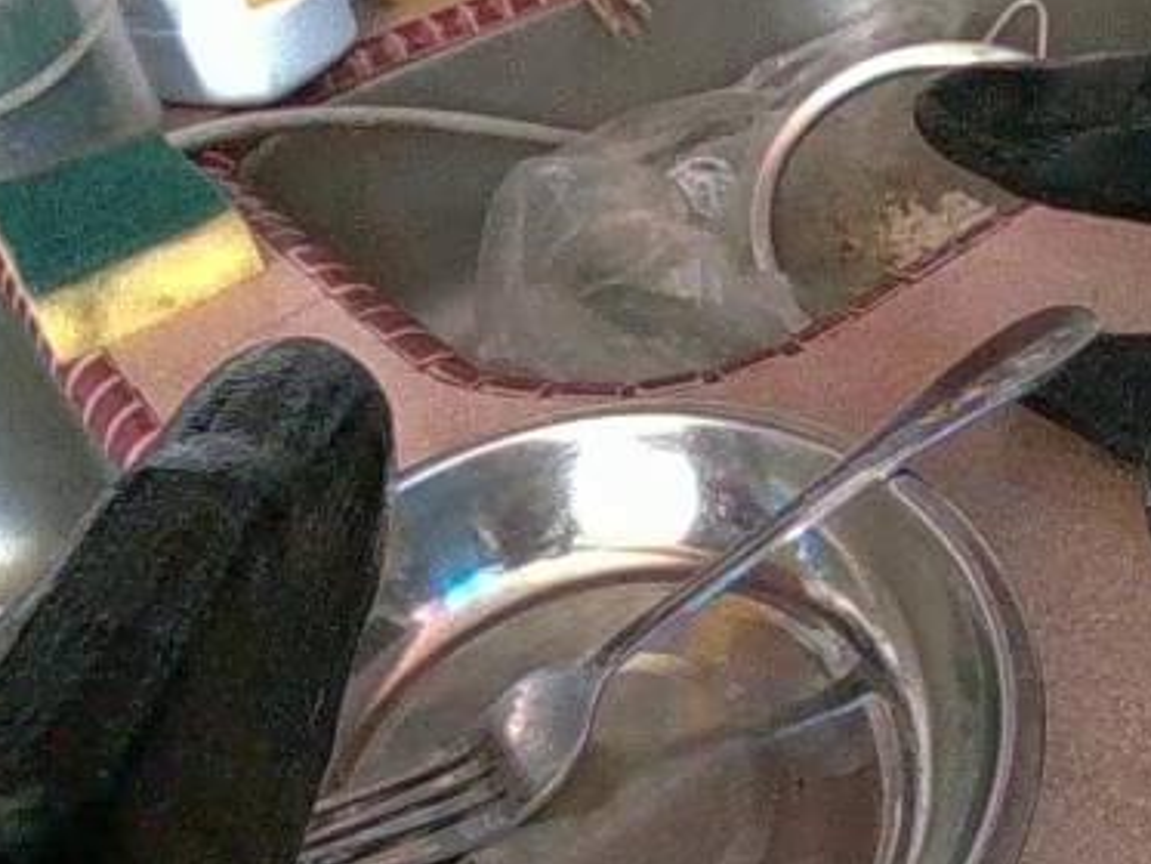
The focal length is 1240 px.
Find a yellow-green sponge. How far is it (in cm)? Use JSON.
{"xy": [115, 239], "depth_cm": 37.7}
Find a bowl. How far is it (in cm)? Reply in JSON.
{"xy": [782, 840], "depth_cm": 19.8}
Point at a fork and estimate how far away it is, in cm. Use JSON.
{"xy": [399, 828], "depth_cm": 20.6}
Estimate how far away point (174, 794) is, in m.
0.065
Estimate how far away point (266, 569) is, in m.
0.076
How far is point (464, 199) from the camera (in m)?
0.578
